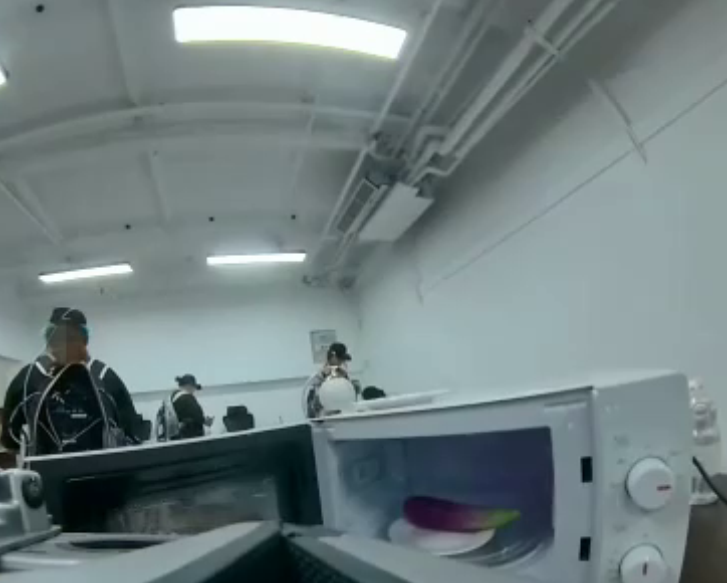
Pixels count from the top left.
Depth-wise, how much farther is pixel (x=133, y=103) than pixel (x=173, y=503)? Answer in a sentence.
How much farther pixel (x=133, y=103) is than pixel (x=173, y=503) from the camera: 5.6 feet.
Can you tell how far pixel (x=217, y=356) is from the camera? Answer in a sentence.
The camera depth at pixel (x=217, y=356) is 12.9 feet.
How far from the camera would you say pixel (x=416, y=246) is? Answer in a sentence.
Pixel (x=416, y=246) lies at roughly 12.5 feet from the camera.
Compute the norm of the vector from pixel (x=135, y=258) to pixel (x=133, y=324). Answer in a sentence.
distance from pixel (x=135, y=258) to pixel (x=133, y=324) is roughly 3.2 feet
What's the camera's distance to pixel (x=135, y=258)? Answer in a sentence.
Relative to the camera, pixel (x=135, y=258) sits at a depth of 11.5 feet.
Could you estimate how far pixel (x=175, y=264) is from the camera? Answer in a sentence.
Pixel (x=175, y=264) lies at roughly 12.9 feet from the camera.
Along the viewing direction, how far away is pixel (x=133, y=324)? Answer in a sentence.
The estimated depth of pixel (x=133, y=324) from the camera is 11.7 feet.
